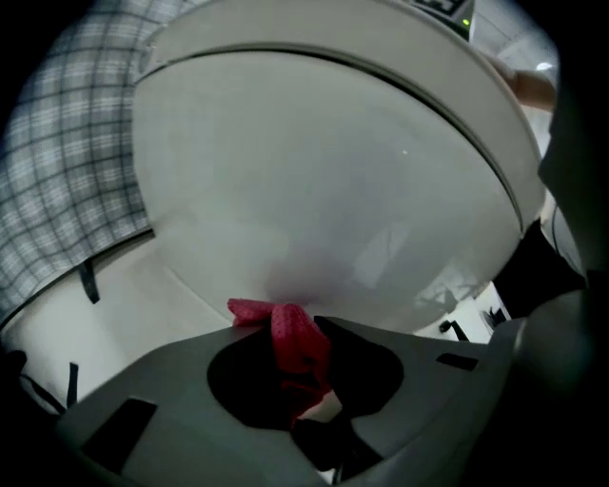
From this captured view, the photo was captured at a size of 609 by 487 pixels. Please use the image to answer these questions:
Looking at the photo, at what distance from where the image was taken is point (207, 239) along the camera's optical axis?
0.519 feet

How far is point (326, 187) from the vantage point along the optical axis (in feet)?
0.385

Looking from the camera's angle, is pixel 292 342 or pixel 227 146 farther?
pixel 227 146

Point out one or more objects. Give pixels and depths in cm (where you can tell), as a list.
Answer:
- red cloth (291, 338): 7.7 cm
- white bowl wall (313, 220)

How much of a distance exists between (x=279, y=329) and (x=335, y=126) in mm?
155

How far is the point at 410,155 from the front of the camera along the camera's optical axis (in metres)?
0.093

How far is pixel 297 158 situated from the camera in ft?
0.370

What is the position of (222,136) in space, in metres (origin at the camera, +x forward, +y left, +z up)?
(0.115, 0.083, 0.107)

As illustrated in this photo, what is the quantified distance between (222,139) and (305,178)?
3.86 inches

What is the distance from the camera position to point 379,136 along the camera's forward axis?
0.305ft

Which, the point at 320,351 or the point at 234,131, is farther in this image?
the point at 234,131

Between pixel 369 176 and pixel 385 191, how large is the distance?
0.062 feet

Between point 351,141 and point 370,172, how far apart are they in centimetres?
3.0

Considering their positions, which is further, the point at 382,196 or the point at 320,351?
the point at 382,196

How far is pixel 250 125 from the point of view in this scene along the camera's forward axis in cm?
10.7

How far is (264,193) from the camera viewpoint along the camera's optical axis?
12.9 cm

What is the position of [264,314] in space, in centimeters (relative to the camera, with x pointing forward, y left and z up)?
(9.5, 2.9, -5.2)

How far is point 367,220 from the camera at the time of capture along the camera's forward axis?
0.394ft
